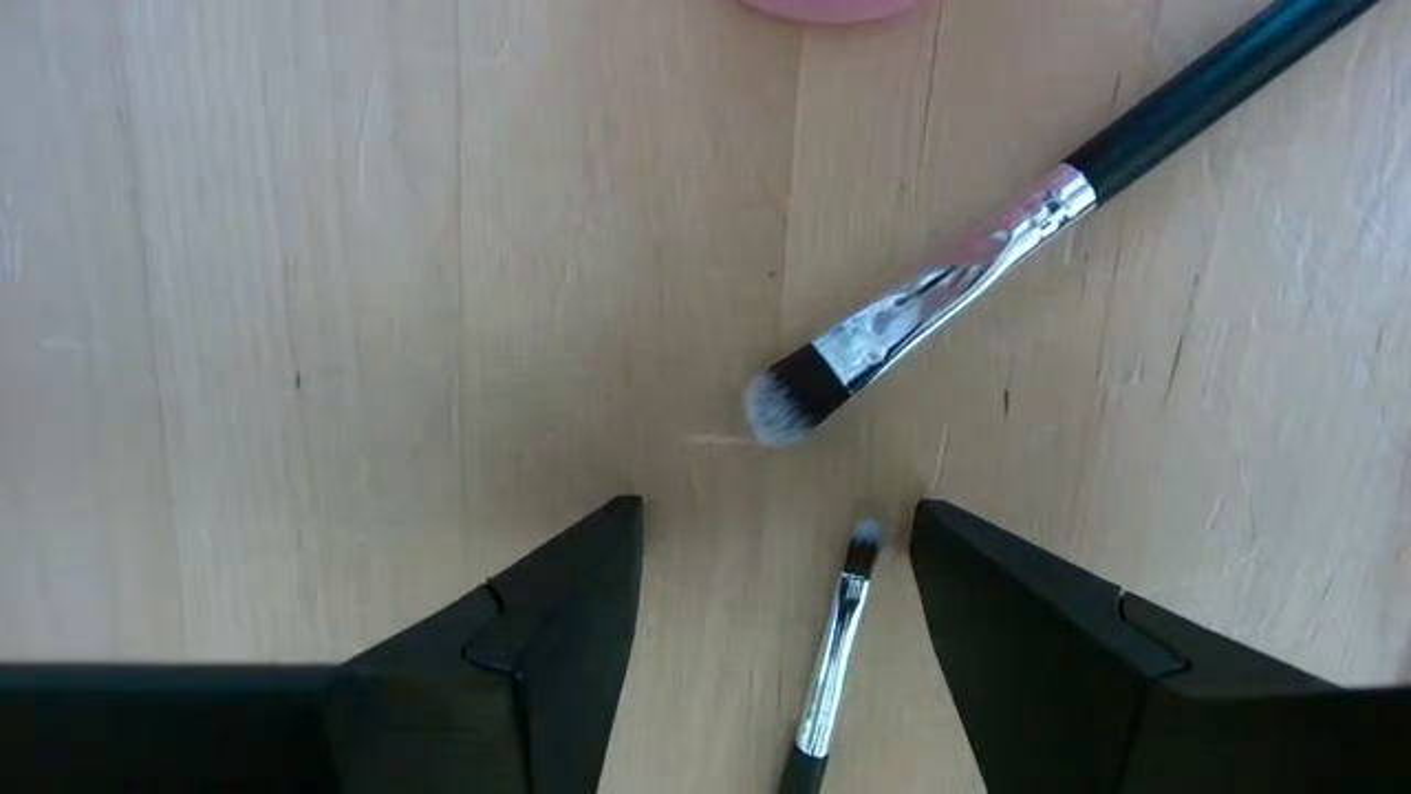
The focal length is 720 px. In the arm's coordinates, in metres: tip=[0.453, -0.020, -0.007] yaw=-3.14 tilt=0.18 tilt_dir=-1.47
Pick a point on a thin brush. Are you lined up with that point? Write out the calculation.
Thin brush: at (834, 649)
Spot straight below the gripper: (778, 528)
Gap right in the image ≈ 0.008 m
Gap up in the image ≈ -0.017 m
Image right, in the arm's axes = (cos(yaw), sin(yaw)) = (cos(-3.14), sin(-3.14)) = (-1.000, -0.002)
Image up, in the arm's axes = (-sin(yaw), cos(yaw)) = (0.002, -1.000)
Move = gap right · image right + gap up · image up = 0.008 · (-1.000, -0.002) + (-0.017) · (0.002, -1.000) = (-0.008, 0.017) m
Target = tip + move = (0.453, -0.020) + (-0.008, 0.017) = (0.445, -0.003) m
Distance to move = √((-0.008)² + 0.017²) = 0.019 m
Lined up (within 0.02 m)? 0.019 < 0.02, so yes
